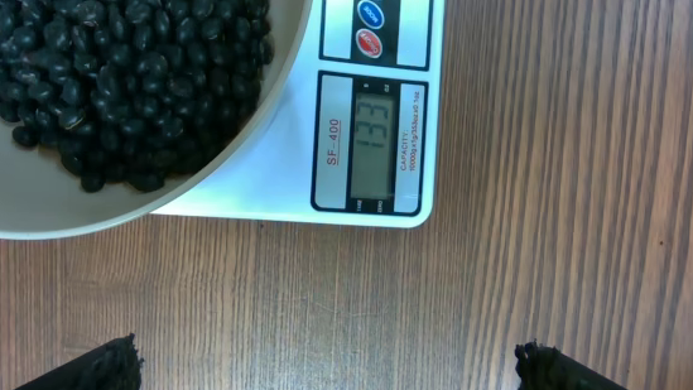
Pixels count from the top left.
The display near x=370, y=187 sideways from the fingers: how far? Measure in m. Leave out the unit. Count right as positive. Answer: +0.016
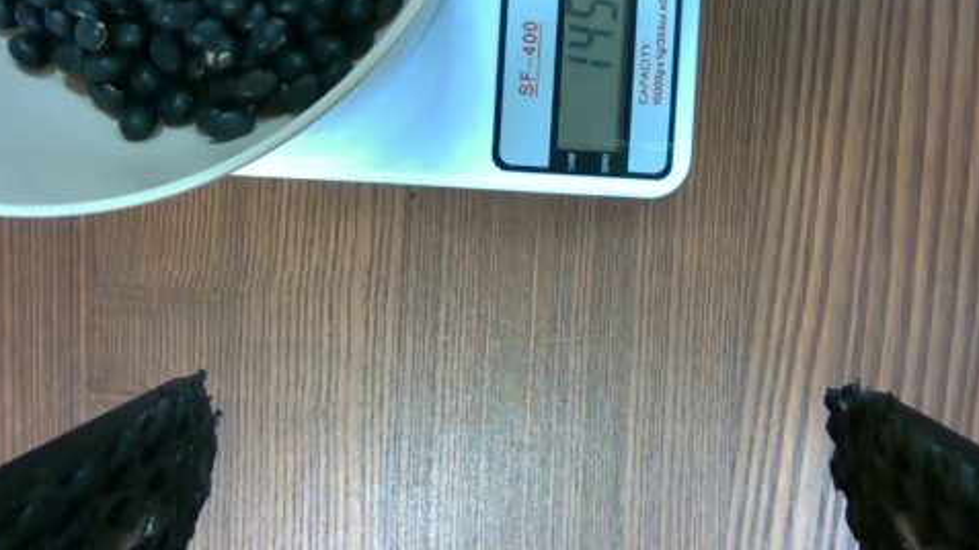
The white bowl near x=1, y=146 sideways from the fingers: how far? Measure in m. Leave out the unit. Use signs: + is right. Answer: -0.118
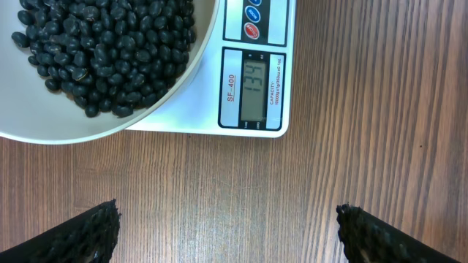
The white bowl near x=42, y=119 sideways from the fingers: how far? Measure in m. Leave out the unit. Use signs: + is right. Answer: -0.117
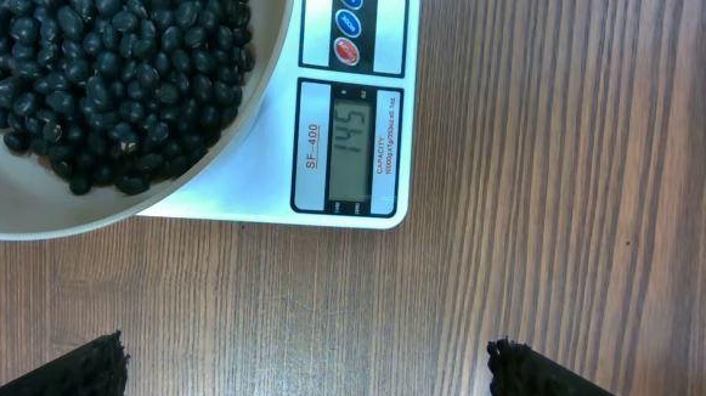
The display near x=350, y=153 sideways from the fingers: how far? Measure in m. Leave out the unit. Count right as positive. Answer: +0.017
